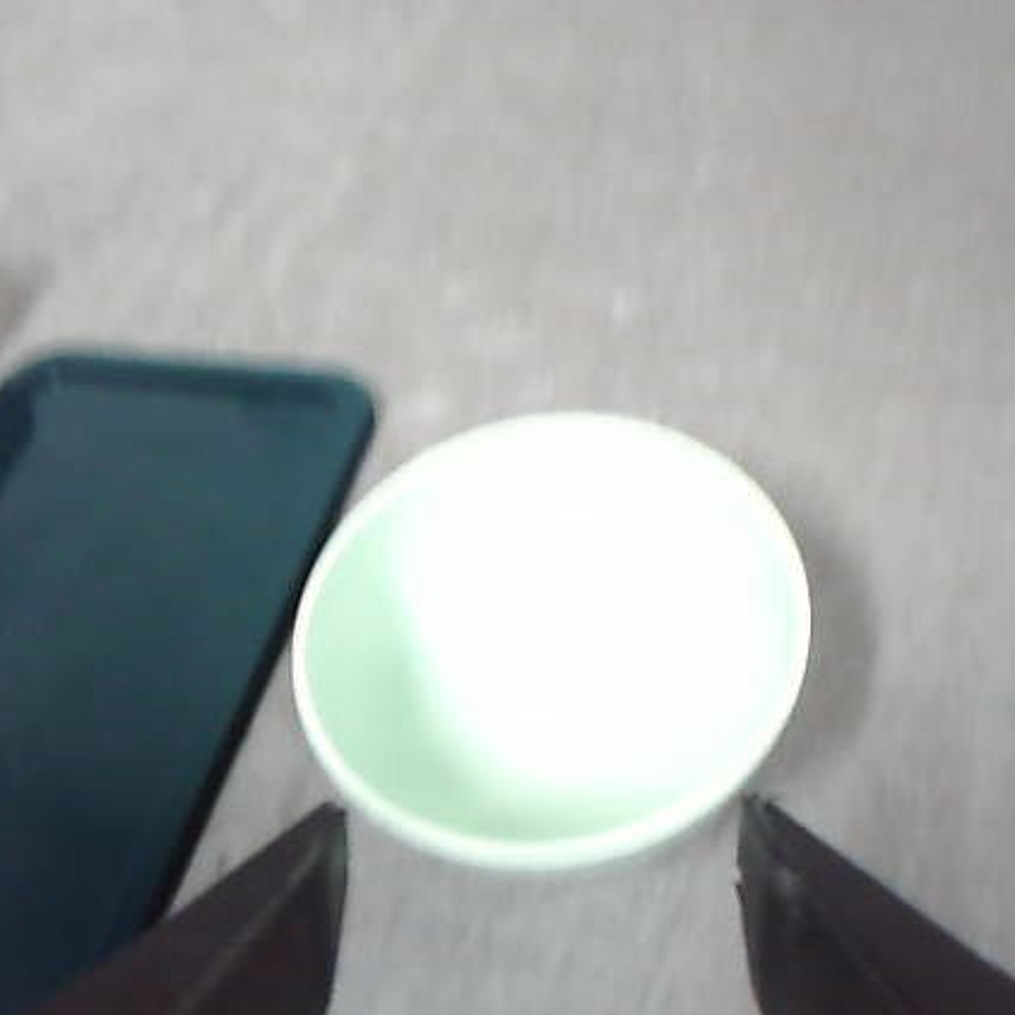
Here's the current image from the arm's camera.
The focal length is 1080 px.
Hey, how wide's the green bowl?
approximately 13.7 cm

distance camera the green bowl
approximately 34.7 cm

